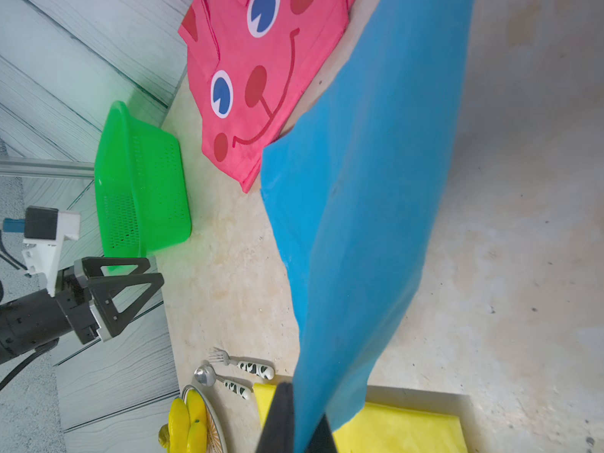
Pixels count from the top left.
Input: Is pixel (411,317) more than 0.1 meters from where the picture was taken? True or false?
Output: true
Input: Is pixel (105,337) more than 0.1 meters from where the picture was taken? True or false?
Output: true
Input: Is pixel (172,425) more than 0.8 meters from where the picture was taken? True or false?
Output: false
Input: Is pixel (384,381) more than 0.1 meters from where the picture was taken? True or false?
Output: true
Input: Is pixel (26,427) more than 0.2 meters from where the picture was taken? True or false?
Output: true
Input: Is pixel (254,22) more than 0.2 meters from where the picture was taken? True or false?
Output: true
